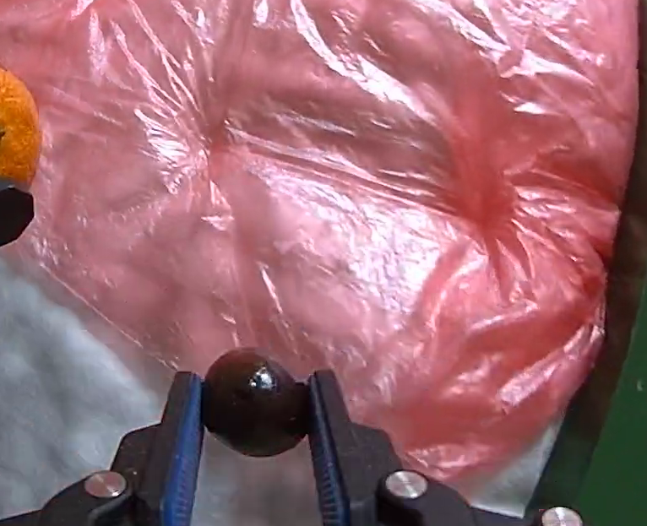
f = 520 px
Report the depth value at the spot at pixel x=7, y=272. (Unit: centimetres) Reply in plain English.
Seen from the camera, the spot at pixel x=7, y=272 lies at a depth of 17.3 centimetres.
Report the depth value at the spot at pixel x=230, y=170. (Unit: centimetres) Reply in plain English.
Seen from the camera, the spot at pixel x=230, y=170 lies at a depth of 18.8 centimetres.
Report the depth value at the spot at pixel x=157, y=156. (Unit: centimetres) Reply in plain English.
Seen from the camera, the spot at pixel x=157, y=156 lies at a depth of 18.9 centimetres.
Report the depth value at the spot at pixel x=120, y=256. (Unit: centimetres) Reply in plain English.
Seen from the camera, the spot at pixel x=120, y=256 lies at a depth of 17.5 centimetres.
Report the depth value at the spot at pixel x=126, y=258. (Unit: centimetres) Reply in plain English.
Seen from the camera, the spot at pixel x=126, y=258 lies at a depth of 17.5 centimetres.
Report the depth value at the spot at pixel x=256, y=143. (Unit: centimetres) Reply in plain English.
Seen from the camera, the spot at pixel x=256, y=143 lies at a depth of 19.3 centimetres.
